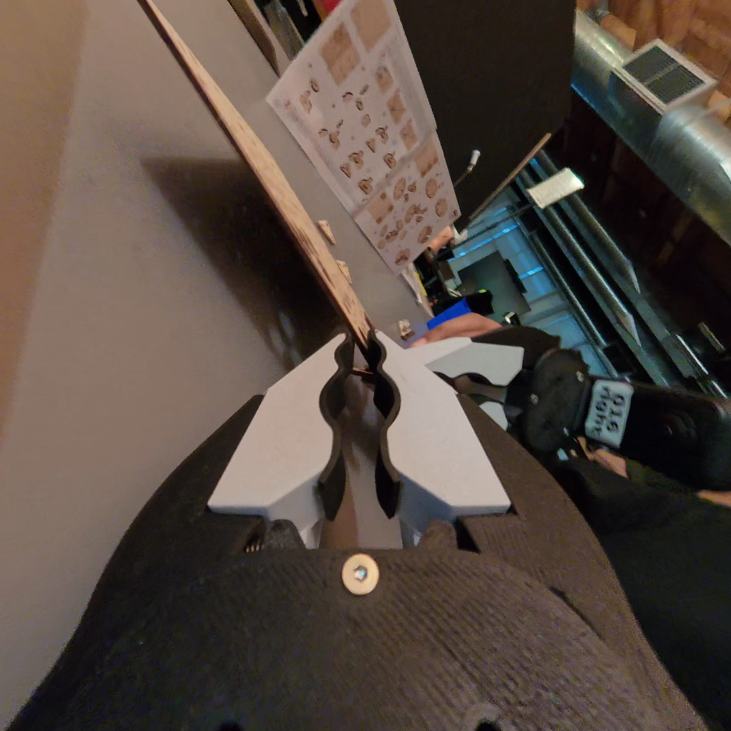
What's the depth to the point at x=694, y=613, in centimetres?
Answer:
About 19.1 centimeters.
depth from camera for the point at x=483, y=50
Report lengths in centimetres.
Answer:
About 42.7 centimeters.
what is distance of the point at x=185, y=364 to the camera
Report lengths in centimetres.
Answer:
About 11.5 centimeters.
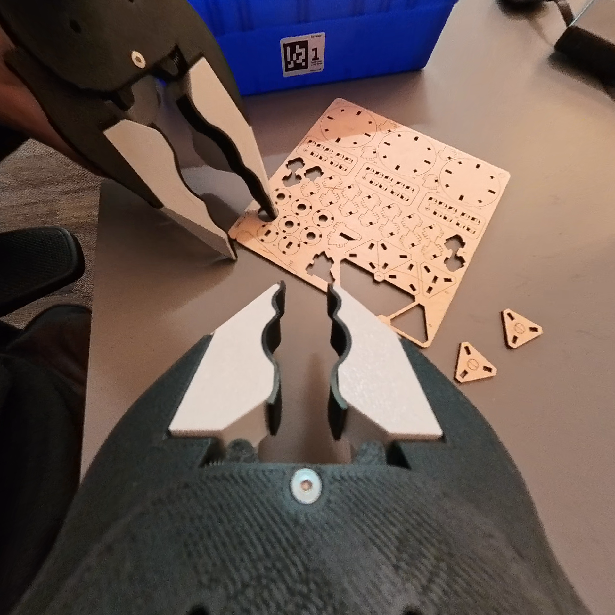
What's the depth to the point at x=374, y=125, in centimetres?
Answer:
About 24.8 centimeters.
depth from camera for the point at x=387, y=549
Report lengths in centimetres.
Answer:
About 4.2 centimeters.
what is distance of the point at x=91, y=332 to the camera
Report lengths in centimetres.
Answer:
About 19.1 centimeters.
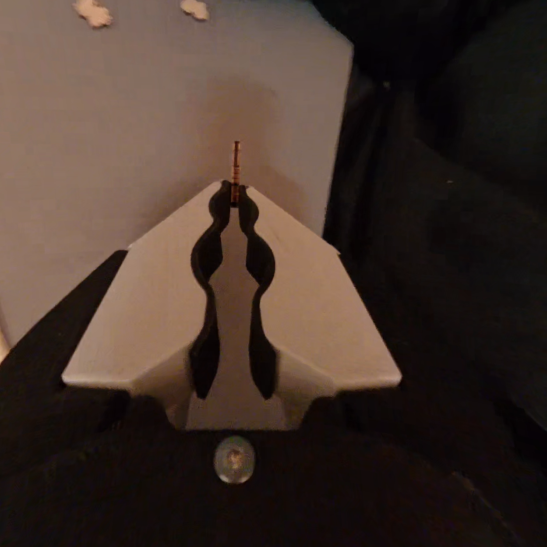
What's the depth to the point at x=477, y=41, in centimetres?
Answer:
About 26.6 centimeters.
depth from camera for the point at x=394, y=233
Report lengths in centimetres.
Answer:
About 25.0 centimeters.
what is distance of the point at x=507, y=415 to the camera
Report lengths in centimetres.
Answer:
About 23.4 centimeters.
